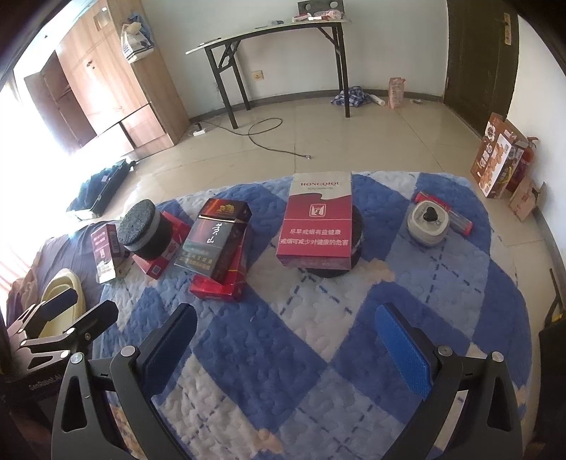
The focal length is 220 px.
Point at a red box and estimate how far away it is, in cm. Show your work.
Position in the image: (315, 238)
Edge pixels: (283, 219), (351, 221)
Apparent size = sqrt((351 - 283)^2 + (221 - 219)^2) = 68 px
Actual size: about 5.8 cm
Depth = focal length * actual size / apparent size = 220 * 5.8 / 68 = 18.8 cm
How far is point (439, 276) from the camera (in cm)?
19.8
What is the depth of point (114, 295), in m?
0.31
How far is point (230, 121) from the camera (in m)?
1.48
